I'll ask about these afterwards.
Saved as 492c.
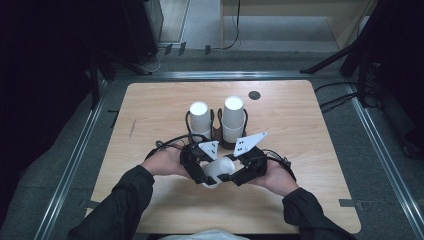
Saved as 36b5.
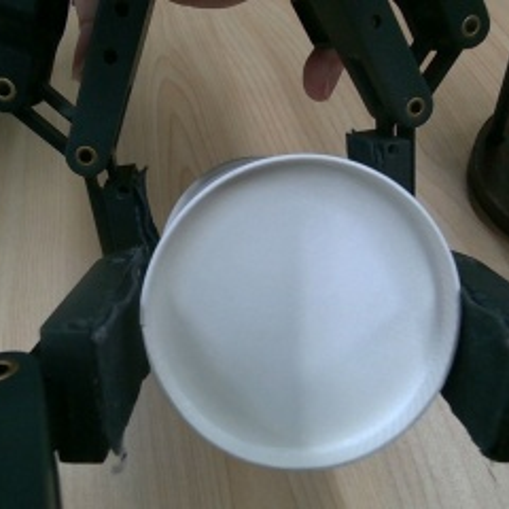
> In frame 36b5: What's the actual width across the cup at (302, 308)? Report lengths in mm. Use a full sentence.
From the image, the width of the cup at (302, 308) is estimated at 56 mm.
